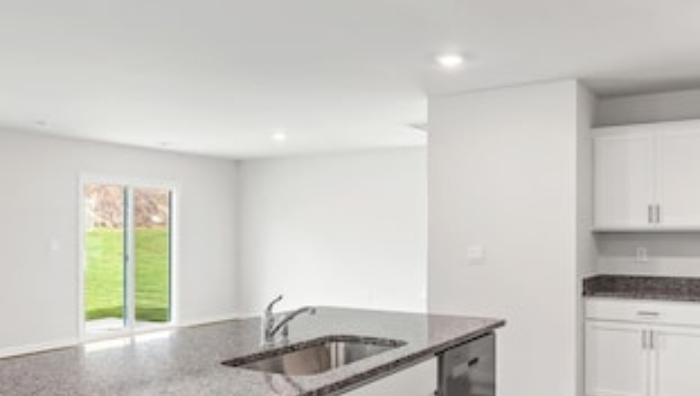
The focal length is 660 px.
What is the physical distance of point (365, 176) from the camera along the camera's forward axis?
8.47 meters

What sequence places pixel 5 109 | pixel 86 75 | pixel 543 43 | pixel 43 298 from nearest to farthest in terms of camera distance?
pixel 543 43 → pixel 86 75 → pixel 5 109 → pixel 43 298

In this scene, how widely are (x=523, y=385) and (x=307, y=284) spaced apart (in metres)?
4.61

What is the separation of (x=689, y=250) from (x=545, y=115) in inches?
59.9

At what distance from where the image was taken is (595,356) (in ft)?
15.3

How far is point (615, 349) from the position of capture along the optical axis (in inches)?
180

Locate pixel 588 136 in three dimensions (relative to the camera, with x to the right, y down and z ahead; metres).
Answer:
(1.77, -0.45, 4.89)

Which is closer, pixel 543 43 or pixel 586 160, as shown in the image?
pixel 543 43

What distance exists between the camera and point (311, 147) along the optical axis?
323 inches

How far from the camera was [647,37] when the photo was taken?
12.0 feet

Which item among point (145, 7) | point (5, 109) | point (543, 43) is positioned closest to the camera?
point (145, 7)

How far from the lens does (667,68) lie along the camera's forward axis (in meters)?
4.32

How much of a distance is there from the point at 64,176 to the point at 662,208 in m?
6.09

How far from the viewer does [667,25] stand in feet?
11.4

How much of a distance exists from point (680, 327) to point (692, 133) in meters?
1.35

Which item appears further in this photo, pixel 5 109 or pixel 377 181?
pixel 377 181

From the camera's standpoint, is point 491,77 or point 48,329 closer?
point 491,77

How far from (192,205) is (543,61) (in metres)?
5.89

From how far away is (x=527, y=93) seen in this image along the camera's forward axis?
4.77m

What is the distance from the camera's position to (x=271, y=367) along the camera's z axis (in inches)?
99.5

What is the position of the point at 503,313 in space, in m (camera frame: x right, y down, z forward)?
(1.14, 0.87, 4.81)

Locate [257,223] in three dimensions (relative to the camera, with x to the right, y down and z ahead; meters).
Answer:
(-1.31, 0.39, 9.41)

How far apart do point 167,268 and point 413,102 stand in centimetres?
468
